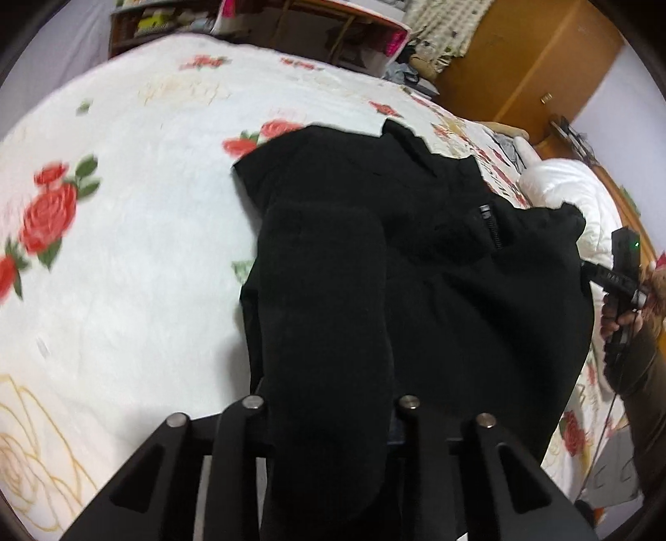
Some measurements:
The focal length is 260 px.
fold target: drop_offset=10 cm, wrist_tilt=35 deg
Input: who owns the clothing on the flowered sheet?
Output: Can't tell who owns it from the photo.
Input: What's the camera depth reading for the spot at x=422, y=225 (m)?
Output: About 0.225 meters
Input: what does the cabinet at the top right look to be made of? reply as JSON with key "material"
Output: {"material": "wood"}
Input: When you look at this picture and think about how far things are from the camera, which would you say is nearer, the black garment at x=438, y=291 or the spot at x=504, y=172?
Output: The black garment at x=438, y=291
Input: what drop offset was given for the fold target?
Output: 10 cm
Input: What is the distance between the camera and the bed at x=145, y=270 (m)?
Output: About 0.164 meters
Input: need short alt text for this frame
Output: A gripper holds part of a black garment over a bed with a rose-patterned sheet, with another gripper at the right.
